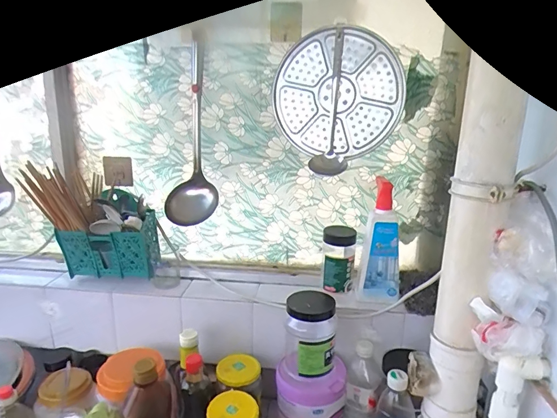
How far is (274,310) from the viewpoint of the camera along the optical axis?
80.4 centimetres

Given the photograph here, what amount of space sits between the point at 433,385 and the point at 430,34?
62.9cm

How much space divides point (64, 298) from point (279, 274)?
460 millimetres

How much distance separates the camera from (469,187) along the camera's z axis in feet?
1.772

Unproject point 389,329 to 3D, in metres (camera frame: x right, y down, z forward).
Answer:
(0.216, 0.234, 0.772)

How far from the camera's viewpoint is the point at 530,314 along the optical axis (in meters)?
0.521

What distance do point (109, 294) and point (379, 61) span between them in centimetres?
69.9

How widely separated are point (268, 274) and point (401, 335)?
0.976 feet

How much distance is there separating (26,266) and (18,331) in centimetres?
14.9

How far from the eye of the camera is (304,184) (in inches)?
32.39

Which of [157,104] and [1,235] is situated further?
[1,235]

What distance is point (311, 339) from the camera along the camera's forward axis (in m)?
0.684

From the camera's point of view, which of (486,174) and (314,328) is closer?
(486,174)

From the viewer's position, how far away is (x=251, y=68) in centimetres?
79.3

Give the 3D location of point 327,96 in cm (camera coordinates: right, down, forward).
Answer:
(9.4, -21.4, 75.6)

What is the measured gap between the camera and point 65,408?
0.708 metres

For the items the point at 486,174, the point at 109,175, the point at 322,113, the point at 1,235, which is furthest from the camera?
the point at 1,235

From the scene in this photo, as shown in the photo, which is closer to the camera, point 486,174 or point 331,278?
point 486,174

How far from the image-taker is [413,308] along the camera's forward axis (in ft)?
2.411

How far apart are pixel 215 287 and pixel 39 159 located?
53.1 centimetres

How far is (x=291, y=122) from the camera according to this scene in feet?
2.536

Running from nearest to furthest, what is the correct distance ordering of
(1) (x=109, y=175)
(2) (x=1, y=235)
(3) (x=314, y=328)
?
(3) (x=314, y=328) → (1) (x=109, y=175) → (2) (x=1, y=235)

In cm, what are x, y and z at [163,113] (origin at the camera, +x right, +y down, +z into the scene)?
(-23.6, -19.6, 81.2)
